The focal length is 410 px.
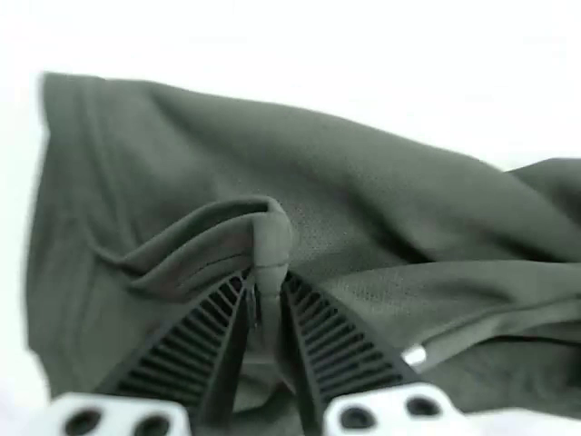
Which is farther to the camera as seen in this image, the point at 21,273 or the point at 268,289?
the point at 21,273

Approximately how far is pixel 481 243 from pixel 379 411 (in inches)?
3.44

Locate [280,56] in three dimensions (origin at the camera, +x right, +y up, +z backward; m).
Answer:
(0.000, 0.049, -0.131)

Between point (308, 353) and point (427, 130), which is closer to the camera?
point (308, 353)

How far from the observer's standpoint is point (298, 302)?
10.9cm

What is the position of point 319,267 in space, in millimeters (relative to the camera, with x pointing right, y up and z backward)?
(13, -19, -141)

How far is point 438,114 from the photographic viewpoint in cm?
13.5

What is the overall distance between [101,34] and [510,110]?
0.13 m

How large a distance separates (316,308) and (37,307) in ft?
0.39

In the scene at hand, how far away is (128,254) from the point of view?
15.0 cm

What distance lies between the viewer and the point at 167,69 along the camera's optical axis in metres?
0.14

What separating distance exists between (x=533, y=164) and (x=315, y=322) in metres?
0.09

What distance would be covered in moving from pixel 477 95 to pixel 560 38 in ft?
0.10

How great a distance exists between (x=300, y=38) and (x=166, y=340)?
9.6 cm

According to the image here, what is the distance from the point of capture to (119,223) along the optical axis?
0.15 meters

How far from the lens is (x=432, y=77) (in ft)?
0.43

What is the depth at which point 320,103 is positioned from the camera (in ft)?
0.44

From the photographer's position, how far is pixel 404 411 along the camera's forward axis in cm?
7.2

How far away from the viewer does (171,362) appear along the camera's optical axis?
0.09 metres

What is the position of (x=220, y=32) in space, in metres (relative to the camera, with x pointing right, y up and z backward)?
(-0.019, 0.057, -0.131)

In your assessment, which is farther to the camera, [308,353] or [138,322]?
[138,322]
